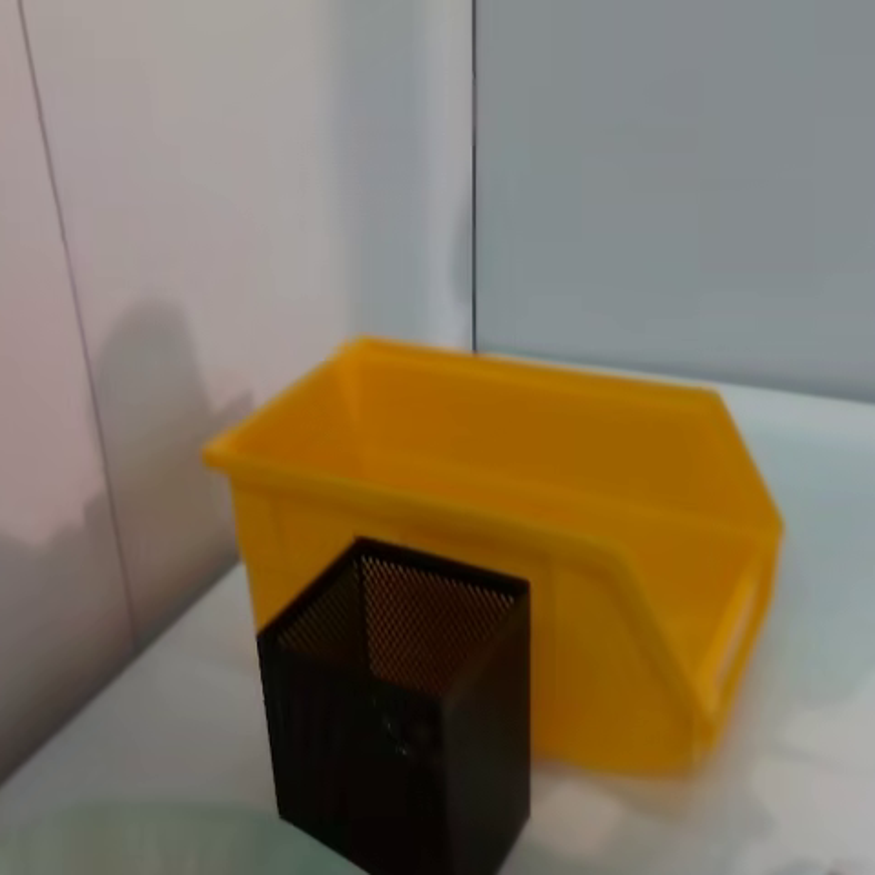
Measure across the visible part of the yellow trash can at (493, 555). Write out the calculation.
Actual span ≈ 23.9 cm
Edges: (235, 517), (769, 596)
Span in pixels = √((769 - 235)² + (596 - 517)²) = 540 px
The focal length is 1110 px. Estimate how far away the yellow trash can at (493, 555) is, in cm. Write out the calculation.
Distance from the camera = focal length · actual span / span in pixels = 1110 · 23.9 / 540 = 49.1 cm
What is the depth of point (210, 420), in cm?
59.7
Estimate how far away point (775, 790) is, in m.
0.446
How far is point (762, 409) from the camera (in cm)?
73.4
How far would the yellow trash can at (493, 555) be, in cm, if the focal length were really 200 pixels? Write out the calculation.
Distance from the camera = focal length · actual span / span in pixels = 200 · 23.9 / 540 = 8.9 cm
